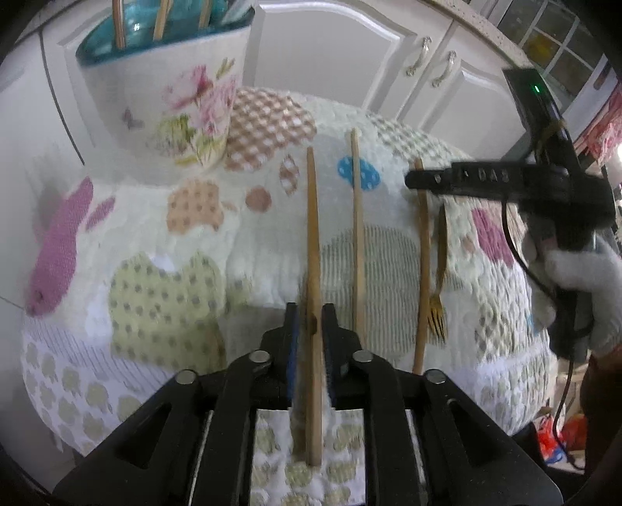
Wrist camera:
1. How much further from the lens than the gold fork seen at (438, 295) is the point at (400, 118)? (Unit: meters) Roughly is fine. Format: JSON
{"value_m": 0.32}
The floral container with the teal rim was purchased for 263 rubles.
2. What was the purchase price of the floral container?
The floral container was purchased for 263 rubles.
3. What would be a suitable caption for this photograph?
Robotic grippers above a patterned tablecloth
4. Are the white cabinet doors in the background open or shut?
They are shut.
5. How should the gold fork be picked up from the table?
It should be grasped gently by its handle, keeping clear of the tines.
